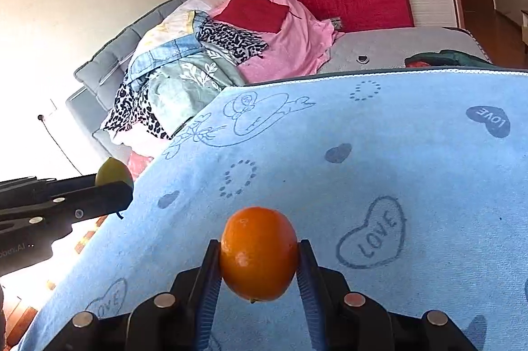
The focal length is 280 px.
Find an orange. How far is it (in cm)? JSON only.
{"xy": [259, 242], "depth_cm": 10.4}
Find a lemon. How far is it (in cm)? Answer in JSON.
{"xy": [113, 169], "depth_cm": 16.2}
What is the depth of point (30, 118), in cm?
127.6
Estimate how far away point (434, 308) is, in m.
0.158
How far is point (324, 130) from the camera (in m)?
0.364
